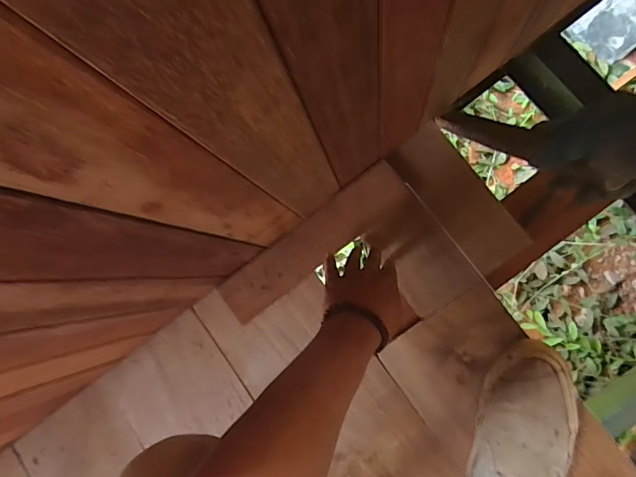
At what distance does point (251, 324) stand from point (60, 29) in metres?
0.495

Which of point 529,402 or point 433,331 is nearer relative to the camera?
point 529,402

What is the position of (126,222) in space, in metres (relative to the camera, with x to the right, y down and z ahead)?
(-0.122, -0.010, 0.269)

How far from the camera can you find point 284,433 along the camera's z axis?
0.287 m

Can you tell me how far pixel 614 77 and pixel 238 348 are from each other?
164.6 centimetres

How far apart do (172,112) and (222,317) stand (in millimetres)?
439

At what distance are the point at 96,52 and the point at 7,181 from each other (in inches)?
2.73

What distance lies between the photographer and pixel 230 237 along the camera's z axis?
1.439 feet

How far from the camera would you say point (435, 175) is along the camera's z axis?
0.578m

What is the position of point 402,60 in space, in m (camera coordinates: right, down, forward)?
(0.066, -0.140, 0.332)

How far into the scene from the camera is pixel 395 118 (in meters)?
0.468

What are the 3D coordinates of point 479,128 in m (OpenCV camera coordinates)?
(0.194, -0.132, 0.508)

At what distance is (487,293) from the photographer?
0.539 meters

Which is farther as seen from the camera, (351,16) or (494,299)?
(494,299)

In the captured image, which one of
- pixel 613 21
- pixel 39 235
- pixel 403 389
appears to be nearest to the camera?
pixel 39 235

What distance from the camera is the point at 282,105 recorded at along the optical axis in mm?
267

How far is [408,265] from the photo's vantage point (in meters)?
0.567

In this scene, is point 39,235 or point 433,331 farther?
point 433,331

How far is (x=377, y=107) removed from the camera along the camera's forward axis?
388 mm

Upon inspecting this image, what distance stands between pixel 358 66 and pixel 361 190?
285 millimetres

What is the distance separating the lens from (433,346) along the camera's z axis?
0.554m

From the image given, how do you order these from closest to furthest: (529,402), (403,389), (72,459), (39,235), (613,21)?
(39,235) → (529,402) → (403,389) → (72,459) → (613,21)

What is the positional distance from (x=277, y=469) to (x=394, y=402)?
12.39 inches
